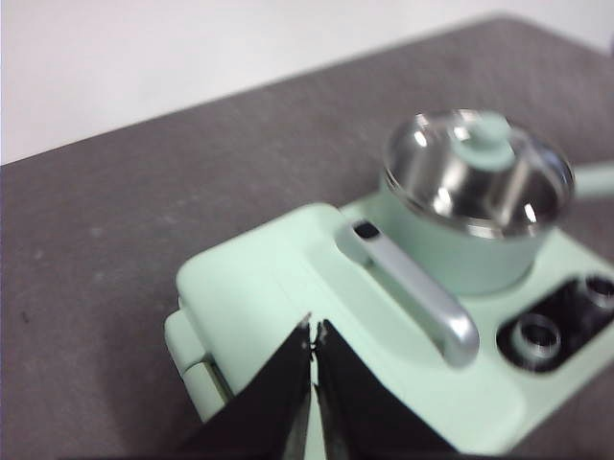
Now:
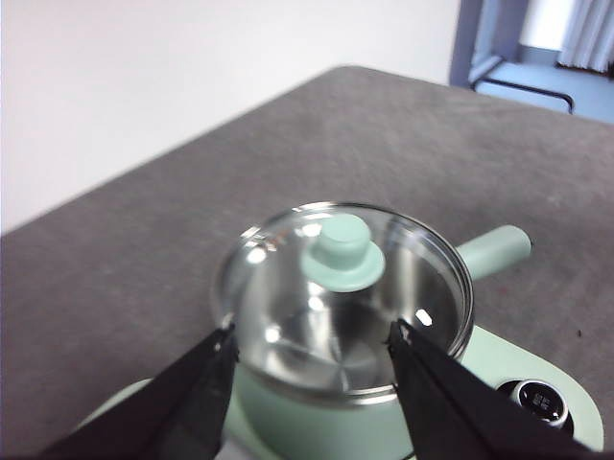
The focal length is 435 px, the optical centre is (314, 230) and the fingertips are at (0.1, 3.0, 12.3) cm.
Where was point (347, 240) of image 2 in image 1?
[492, 134]
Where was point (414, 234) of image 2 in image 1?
[538, 150]
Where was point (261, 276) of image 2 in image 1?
[418, 158]
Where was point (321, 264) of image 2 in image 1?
[468, 149]
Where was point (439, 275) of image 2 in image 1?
[548, 181]
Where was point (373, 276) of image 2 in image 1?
[503, 164]
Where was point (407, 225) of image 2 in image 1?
[534, 143]
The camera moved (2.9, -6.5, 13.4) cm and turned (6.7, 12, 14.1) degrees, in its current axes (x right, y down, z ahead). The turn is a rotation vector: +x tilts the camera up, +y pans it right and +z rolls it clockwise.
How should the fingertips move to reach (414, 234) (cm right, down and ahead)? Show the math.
In image 1: (538, 150)
Lens distortion: small
Without the rotation = (538, 150) rotated by (-6.7, -12, -14.1) degrees = (413, 169)
Shift in y = 169 - 234 = -65 px
Pixels from centre = 169 - 230 = -61 px
Depth = (focal length · move down - pixels from centre · move ahead) / shift = (435 · (-6.5) - (-61) · 13.4) / (-65) = (-2827.5 - (-817.4)) / (-65) = -2010.1 / (-65) = 30.9 cm
Right of the camera = (x - centre x) · depth / focal length = (414 - 314) · 30.9 / 435 = 7.1 cm
Down from the camera = (y - centre y) · depth / focal length = (234 - 230) · 30.9 / 435 = 0.3 cm
From the fingertips = (right, down, depth) - fingertips = (7.1, 0.3, 30.9) - (0.1, 3.0, 12.3) = (7.0, -2.7, 18.6) cm
Between the fingers? no
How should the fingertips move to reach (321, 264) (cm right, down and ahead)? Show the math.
In image 1: (468, 149)
Lens distortion: small
Without the rotation = (468, 149) rotated by (-6.7, -12, -14.1) degrees = (354, 181)
Shift in y = 181 - 264 = -83 px
Pixels from centre = 181 - 230 = -49 px
Depth = (focal length · move down - pixels from centre · move ahead) / shift = (435 · (-6.5) - (-49) · 13.4) / (-83) = (-2827.5 - (-656.6)) / (-83) = -2170.9 / (-83) = 26.2 cm
Right of the camera = (x - centre x) · depth / focal length = (321 - 314) · 26.2 / 435 = 0.4 cm
Down from the camera = (y - centre y) · depth / focal length = (264 - 230) · 26.2 / 435 = 2.0 cm
From the fingertips = (right, down, depth) - fingertips = (0.4, 2.0, 26.2) - (0.1, 3.0, 12.3) = (0.3, -1.0, 13.9) cm
Between the fingers? no
